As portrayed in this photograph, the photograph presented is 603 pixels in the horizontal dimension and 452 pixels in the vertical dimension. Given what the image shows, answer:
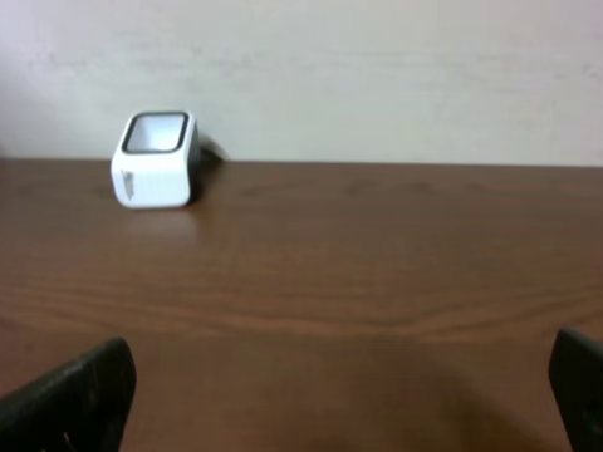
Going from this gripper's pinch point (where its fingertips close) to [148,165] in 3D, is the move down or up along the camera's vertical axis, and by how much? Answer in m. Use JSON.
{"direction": "up", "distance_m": 0.102}

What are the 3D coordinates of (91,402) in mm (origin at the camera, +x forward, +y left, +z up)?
(80, 40, -33)

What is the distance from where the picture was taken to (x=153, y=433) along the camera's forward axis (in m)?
0.261

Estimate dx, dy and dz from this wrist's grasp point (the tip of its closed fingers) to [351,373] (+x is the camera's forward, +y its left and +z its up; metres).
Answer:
(0.193, -0.028, -0.070)

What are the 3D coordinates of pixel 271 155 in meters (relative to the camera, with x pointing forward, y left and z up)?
(0.596, 0.041, 0.103)

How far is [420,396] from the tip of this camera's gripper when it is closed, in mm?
204

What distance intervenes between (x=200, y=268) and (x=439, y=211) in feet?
0.889

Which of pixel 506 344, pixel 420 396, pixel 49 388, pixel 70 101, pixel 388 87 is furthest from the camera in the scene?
pixel 70 101

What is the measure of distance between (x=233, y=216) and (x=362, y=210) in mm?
151

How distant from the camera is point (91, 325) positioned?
13.53 inches

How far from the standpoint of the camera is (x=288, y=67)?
0.524 meters

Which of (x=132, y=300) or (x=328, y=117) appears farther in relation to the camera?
(x=328, y=117)

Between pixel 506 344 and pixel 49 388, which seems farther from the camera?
pixel 506 344

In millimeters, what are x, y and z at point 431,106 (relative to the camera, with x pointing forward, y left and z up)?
(527, -173, 159)

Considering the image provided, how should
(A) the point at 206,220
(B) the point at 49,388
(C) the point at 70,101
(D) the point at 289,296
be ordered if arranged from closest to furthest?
1. (B) the point at 49,388
2. (D) the point at 289,296
3. (A) the point at 206,220
4. (C) the point at 70,101

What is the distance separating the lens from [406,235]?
42.9cm

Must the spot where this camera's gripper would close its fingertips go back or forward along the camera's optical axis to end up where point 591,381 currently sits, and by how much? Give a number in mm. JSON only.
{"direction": "back", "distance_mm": 22}

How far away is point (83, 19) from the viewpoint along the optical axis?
0.526 m

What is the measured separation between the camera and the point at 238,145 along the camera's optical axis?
59.4 cm

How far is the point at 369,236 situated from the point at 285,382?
194 mm

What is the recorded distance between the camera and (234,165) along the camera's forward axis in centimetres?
60.3

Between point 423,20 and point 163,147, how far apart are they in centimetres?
34.4

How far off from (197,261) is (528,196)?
398 millimetres

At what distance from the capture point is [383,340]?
12.23 inches

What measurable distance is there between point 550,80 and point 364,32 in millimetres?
245

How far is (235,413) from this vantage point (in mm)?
268

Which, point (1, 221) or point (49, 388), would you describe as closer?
point (49, 388)
